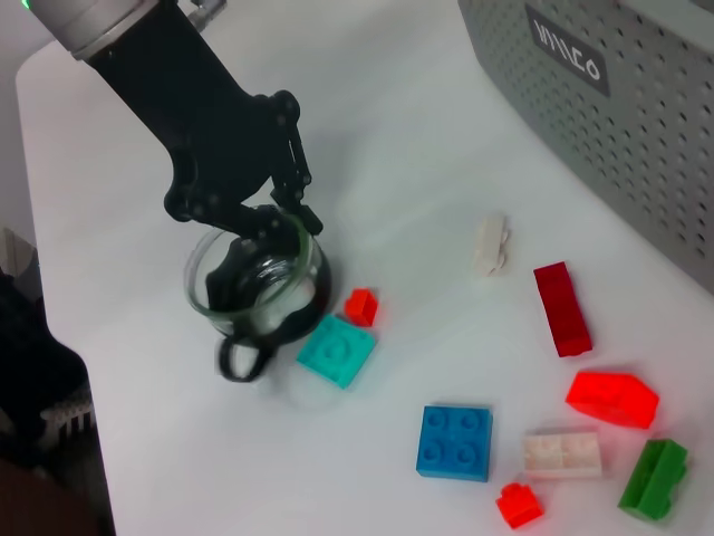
Seen from the camera, point (x=70, y=440) lies at a depth of 56 in.
Given point (x=163, y=409) and point (x=215, y=126), the farther one from the lens is point (x=163, y=409).
The z-distance from the camera to point (x=674, y=298) is 12 in.
The depth of point (x=199, y=373) is 16 in.
The z-distance from the camera to point (x=678, y=239) is 12 in.
